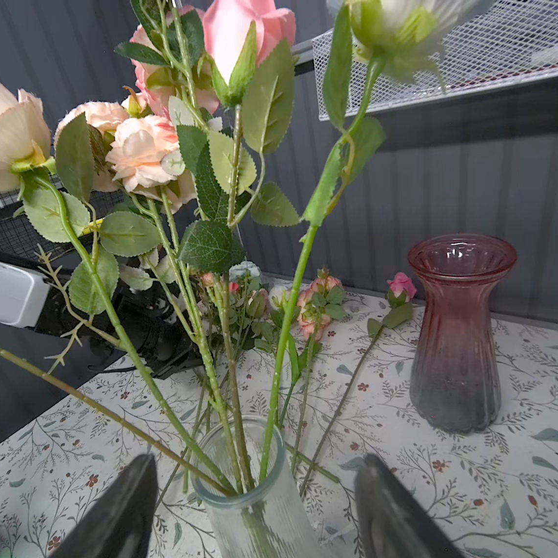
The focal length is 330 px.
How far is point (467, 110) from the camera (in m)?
0.501
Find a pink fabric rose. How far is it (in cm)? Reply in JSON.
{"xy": [233, 31], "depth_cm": 18.9}
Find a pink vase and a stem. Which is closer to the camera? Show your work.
Pink vase: pixel (461, 265), depth ≈ 37.7 cm
Stem: pixel (379, 332), depth ≈ 59.2 cm
Depths: 37.7 < 59.2
Closer: pink vase
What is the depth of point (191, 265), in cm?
19.8
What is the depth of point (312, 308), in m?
0.648
